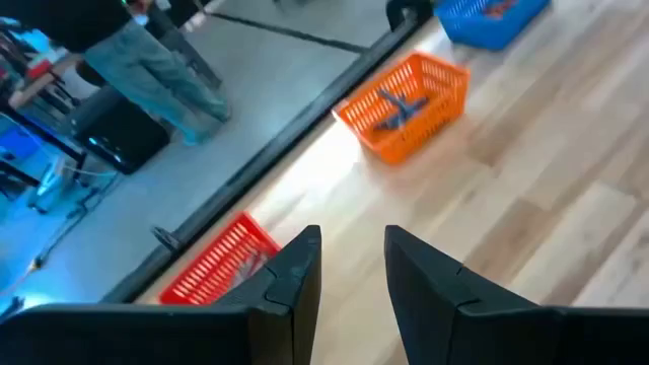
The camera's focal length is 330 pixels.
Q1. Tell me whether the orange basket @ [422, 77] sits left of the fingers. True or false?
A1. False.

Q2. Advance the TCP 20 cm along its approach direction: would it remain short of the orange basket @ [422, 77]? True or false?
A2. True.

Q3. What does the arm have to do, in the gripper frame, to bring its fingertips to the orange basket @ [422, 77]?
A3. Right: 12.9 cm / up: 4.0 cm / forward: 40.9 cm.

